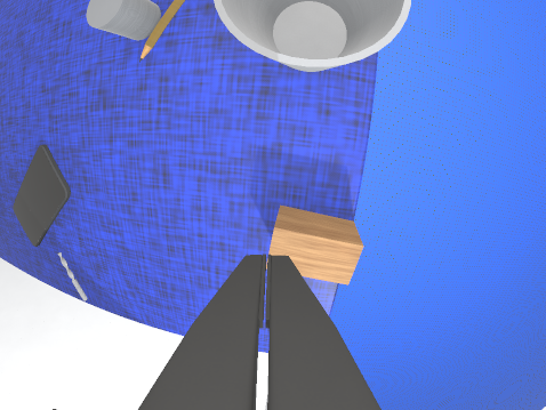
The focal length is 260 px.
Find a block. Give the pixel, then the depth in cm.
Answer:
(316,243), 15.8 cm

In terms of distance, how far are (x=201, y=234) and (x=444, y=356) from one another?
1.500m

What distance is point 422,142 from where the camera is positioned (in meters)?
0.707

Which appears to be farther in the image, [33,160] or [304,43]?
[33,160]

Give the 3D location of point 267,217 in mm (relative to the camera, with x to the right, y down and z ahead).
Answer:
(-4, 10, 199)

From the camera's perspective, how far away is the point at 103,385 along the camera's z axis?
11.17 inches

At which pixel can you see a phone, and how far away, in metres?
[40,195], 0.217 metres

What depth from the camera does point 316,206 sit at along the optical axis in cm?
19.1

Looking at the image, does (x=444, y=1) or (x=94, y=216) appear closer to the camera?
(x=94, y=216)

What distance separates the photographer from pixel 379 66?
0.649 m

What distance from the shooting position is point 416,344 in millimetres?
996

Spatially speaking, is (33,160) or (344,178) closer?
(344,178)

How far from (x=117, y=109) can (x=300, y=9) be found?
0.536 feet

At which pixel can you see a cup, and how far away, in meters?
(313, 22), 0.143 meters

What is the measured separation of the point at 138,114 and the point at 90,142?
63 mm

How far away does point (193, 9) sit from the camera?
15.0 centimetres

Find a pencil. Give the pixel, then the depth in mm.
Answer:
(166,19), 148 mm

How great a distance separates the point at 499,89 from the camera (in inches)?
23.31

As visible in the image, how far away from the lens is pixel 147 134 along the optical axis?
0.187m

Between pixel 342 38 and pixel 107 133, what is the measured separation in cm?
20.1

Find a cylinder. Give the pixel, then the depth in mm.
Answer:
(122, 13), 115 mm

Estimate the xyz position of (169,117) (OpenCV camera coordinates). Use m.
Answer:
(-0.079, -0.067, 0.181)
